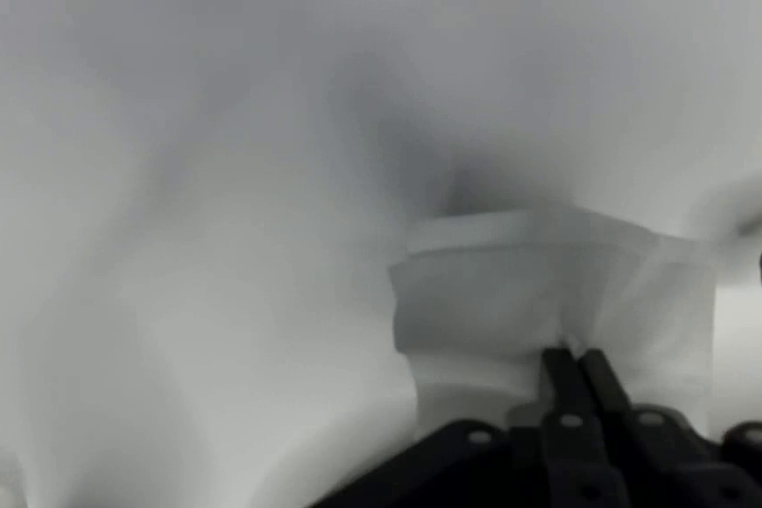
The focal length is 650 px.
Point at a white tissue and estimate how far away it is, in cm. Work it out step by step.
Pixel: (521, 282)
Endpoints: (394, 320), (712, 320)
Apparent size = 712 - 394 = 318 px
Real size ≈ 8.4 cm
Distance from the camera = focal length · real size / apparent size = 650 · 8.4 / 318 = 17.2 cm
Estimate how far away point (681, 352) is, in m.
0.169
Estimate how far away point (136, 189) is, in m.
0.239
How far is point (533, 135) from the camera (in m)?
0.237
